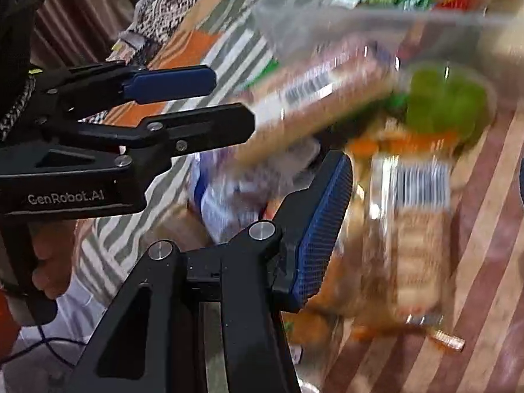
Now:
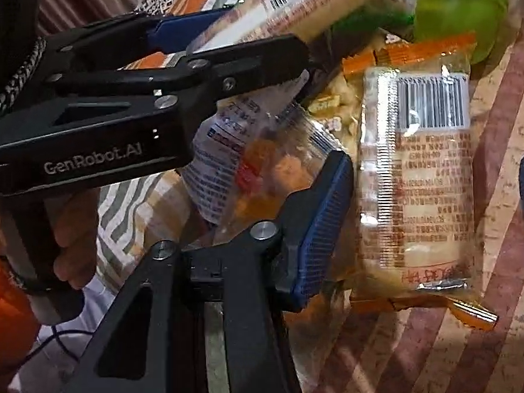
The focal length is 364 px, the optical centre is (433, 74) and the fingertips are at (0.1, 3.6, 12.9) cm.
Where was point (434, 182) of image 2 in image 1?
[422, 246]
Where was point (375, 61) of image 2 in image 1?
[379, 148]
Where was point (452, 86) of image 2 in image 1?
[438, 175]
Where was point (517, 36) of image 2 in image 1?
[492, 121]
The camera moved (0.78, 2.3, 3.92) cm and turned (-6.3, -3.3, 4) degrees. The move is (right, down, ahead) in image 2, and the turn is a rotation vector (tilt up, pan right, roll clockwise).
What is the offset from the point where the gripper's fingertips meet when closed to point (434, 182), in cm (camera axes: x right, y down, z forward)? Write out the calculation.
Same point in image 1: (422, 246)
Lens distortion: large, but it mostly cancels out here
Without the rotation = (422, 246) rotated by (6.3, 3.3, -4) degrees = (453, 199)
Shift in x = 453 - 434 = 19 px
Pixels from centre = 453 - 433 = 20 px
Depth = (focal length · move right - pixels from centre · move ahead) / shift = (364 · 0.78 - 20 · 3.92) / 19 = (283.92 - 78.4) / 19 = 205.52 / 19 = 10.8 cm
Right of the camera = (x - centre x) · depth / focal length = (434 - 433) · 10.8 / 364 = 0.0 cm
Down from the camera = (y - centre y) · depth / focal length = (182 - 74) · 10.8 / 364 = 3.2 cm
Offset = (right, down, depth) - fingertips = (0.0, 3.2, 10.8) - (0.1, 3.6, 12.9) = (-0.1, -0.4, -2.1) cm
Would closing now pinch that exact spot? yes
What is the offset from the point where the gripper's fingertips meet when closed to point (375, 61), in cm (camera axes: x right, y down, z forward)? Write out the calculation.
Same point in image 1: (379, 148)
Lens distortion: small
Without the rotation = (379, 148) rotated by (6.3, 3.3, -4) degrees = (405, 110)
Shift in y = 110 - 61 = 49 px
Pixels from centre = 110 - 74 = 36 px
Depth = (focal length · move down - pixels from centre · move ahead) / shift = (364 · 2.3 - 36 · 3.92) / 49 = (837.2 - 141.12) / 49 = 696.08 / 49 = 14.2 cm
Right of the camera = (x - centre x) · depth / focal length = (375 - 433) · 14.2 / 364 = -2.3 cm
Down from the camera = (y - centre y) · depth / focal length = (61 - 74) · 14.2 / 364 = -0.5 cm
Offset = (right, down, depth) - fingertips = (-2.3, -0.5, 14.2) - (0.1, 3.6, 12.9) = (-2.4, -4.1, 1.3) cm
Would closing now pinch that exact spot? no
